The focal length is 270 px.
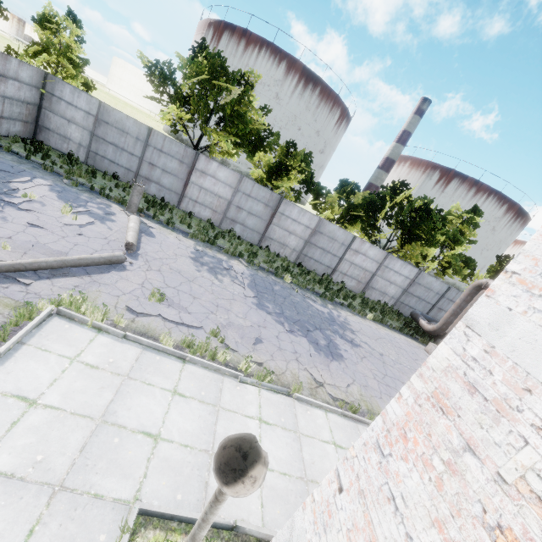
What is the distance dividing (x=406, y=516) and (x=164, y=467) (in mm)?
3666

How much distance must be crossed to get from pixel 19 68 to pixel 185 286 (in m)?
14.2

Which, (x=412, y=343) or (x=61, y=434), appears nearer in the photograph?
(x=61, y=434)

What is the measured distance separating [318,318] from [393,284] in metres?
10.4

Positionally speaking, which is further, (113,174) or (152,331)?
(113,174)

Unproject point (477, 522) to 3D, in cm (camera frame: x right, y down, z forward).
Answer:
(146, 178, 192)

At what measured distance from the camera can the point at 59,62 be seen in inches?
643

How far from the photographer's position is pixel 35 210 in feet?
30.1

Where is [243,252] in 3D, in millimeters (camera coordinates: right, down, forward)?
(-1635, -1081, 16094)

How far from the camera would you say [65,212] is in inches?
391

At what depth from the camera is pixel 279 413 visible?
654 centimetres

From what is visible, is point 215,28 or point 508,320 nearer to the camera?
point 508,320

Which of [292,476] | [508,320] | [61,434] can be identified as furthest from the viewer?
[292,476]

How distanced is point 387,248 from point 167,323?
2138cm

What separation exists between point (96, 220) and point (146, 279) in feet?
13.6

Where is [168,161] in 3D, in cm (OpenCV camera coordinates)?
(-620, -666, 1647)

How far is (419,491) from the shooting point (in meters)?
2.36

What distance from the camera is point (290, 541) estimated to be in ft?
11.7

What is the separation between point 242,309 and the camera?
33.1 feet

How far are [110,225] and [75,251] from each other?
2962 millimetres

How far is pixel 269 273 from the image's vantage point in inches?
597

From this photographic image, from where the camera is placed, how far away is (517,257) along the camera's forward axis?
2441 millimetres

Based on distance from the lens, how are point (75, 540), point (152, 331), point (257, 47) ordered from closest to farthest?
1. point (75, 540)
2. point (152, 331)
3. point (257, 47)
